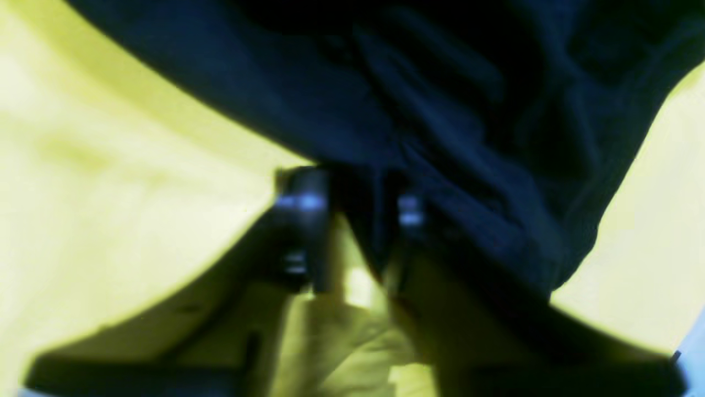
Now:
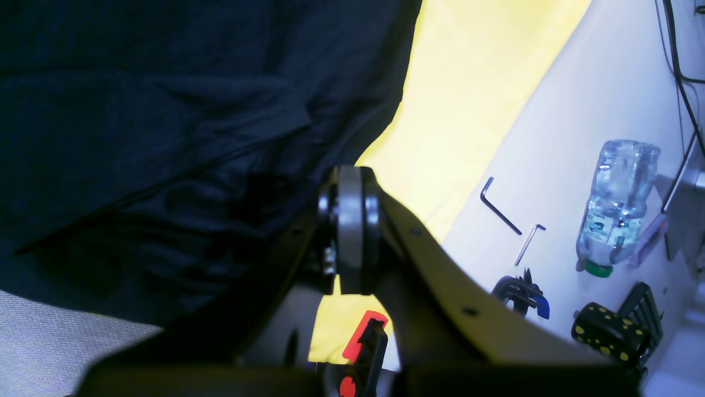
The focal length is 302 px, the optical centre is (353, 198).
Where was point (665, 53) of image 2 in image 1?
out of view
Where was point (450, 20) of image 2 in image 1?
[696, 95]
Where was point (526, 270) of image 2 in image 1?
out of view
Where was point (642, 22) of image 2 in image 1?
out of view
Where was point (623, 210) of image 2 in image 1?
out of view
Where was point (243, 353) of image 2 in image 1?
on the gripper
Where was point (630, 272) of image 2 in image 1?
out of view
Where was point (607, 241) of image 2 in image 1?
out of view
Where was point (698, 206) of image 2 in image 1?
out of view
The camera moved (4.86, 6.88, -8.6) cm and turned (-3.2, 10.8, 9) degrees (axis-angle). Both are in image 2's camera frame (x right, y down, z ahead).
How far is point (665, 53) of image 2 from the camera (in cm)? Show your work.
Match in image 1: out of view, so can't triangulate
Depth by eye ≈ 45.2 cm
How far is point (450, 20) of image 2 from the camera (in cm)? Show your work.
Match in image 1: (696, 95)
Lens distortion: too large to triangulate
Depth by eye ≈ 26.2 cm
